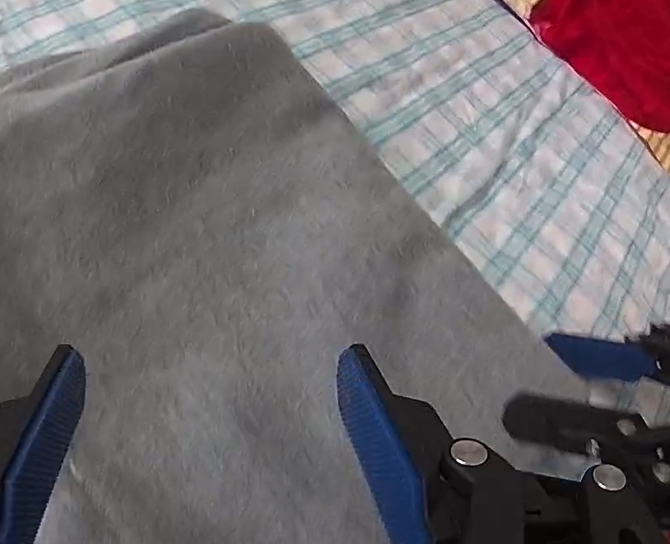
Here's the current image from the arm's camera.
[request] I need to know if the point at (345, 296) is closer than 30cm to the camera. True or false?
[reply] true
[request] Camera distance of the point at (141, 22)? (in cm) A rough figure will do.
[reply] approx. 24cm
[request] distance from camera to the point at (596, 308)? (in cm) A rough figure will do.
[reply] approx. 26cm
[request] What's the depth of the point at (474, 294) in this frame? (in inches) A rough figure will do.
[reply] approx. 8in
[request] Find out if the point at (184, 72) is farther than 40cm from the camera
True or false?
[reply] false
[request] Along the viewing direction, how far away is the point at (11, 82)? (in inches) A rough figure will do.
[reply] approx. 6in
